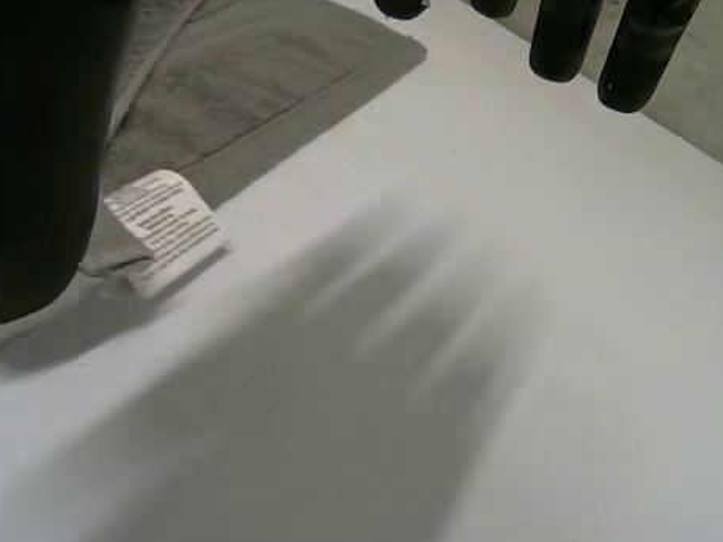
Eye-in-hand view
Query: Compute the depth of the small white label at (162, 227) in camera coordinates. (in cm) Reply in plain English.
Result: The depth is 20.8cm.
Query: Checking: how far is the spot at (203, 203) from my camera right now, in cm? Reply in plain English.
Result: 22.6cm from the camera.
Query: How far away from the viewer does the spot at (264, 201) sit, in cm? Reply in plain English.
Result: Roughly 26.2cm.
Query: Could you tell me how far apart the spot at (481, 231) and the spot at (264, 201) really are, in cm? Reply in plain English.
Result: Looks like 11.5cm.
